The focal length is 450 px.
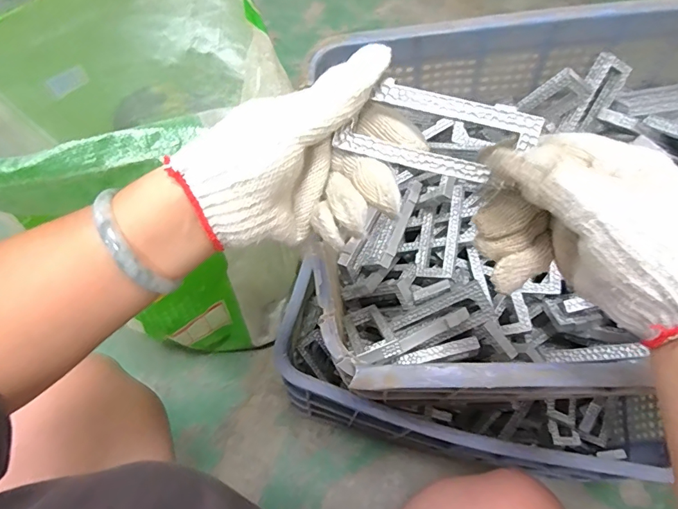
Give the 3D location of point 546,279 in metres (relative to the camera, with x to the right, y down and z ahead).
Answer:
(0.226, 0.027, 0.488)

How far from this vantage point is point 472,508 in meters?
0.411

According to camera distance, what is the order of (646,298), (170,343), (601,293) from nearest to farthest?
(646,298) < (601,293) < (170,343)

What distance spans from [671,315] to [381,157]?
0.169 m

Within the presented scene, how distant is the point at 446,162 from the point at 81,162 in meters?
0.293

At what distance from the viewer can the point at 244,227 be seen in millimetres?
255

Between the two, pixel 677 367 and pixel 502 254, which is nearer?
pixel 677 367

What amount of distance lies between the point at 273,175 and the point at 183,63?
0.356 meters

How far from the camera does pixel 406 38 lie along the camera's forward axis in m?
0.464

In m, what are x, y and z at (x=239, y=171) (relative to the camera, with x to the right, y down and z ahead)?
(-0.052, -0.044, 0.236)

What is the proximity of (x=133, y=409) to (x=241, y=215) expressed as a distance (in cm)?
35.7

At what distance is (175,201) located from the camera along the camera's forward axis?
0.801 feet

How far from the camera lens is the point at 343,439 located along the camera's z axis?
2.525ft

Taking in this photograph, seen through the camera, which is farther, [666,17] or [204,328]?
[204,328]

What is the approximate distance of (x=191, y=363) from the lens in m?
0.821

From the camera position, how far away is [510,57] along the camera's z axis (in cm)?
48.9

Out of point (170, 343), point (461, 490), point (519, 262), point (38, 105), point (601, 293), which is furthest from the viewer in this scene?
point (170, 343)

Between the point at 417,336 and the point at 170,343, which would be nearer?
the point at 417,336

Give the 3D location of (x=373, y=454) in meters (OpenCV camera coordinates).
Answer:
(0.060, 0.341, 0.765)

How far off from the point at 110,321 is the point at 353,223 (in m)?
0.154

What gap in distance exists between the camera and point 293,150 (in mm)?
240

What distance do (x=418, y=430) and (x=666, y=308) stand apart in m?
0.361

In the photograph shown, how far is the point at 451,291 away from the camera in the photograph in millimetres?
459
